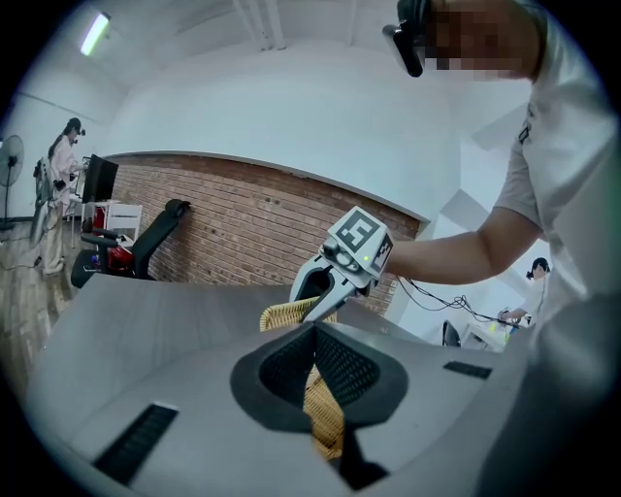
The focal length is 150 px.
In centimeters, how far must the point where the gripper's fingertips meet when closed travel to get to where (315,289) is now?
15.9

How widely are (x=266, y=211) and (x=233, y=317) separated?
0.799 m

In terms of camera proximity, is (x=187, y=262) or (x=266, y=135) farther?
(x=187, y=262)

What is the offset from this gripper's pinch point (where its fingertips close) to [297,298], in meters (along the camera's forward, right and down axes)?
(0.127, -0.030, 0.029)

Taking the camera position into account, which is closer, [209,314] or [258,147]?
[209,314]

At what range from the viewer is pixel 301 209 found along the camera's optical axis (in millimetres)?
1013

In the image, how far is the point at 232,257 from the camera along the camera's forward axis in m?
1.073

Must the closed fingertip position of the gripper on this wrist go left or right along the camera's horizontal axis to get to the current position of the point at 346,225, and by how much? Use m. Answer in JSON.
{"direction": "right", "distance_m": 0.049}

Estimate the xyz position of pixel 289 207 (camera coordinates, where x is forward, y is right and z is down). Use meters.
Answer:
(1.015, -0.149, -0.298)

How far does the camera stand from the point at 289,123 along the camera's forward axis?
2.699ft

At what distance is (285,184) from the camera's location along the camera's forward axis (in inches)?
39.37

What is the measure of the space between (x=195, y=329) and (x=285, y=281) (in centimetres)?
78.2

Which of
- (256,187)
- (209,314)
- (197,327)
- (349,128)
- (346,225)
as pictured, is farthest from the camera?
(256,187)

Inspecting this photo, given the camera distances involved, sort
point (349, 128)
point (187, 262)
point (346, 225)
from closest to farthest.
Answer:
point (346, 225) → point (349, 128) → point (187, 262)

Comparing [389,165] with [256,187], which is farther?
[256,187]

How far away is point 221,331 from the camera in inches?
13.05

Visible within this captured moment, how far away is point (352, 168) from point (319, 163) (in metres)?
0.208

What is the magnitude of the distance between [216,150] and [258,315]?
3.847 ft

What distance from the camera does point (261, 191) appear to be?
3.323 ft

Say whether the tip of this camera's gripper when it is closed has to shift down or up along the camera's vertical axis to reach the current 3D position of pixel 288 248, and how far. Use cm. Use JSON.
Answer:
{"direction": "up", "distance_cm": 5.5}

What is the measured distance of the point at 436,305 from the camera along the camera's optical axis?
2.703 feet

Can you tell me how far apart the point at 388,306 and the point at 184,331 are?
123.4 cm

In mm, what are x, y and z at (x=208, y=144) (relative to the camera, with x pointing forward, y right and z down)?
(868, -804, -827)

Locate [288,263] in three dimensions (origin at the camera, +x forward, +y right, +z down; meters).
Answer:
(1.055, -0.159, 0.105)

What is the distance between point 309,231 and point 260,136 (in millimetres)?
761

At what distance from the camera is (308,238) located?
1.031m

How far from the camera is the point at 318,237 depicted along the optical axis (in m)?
1.027
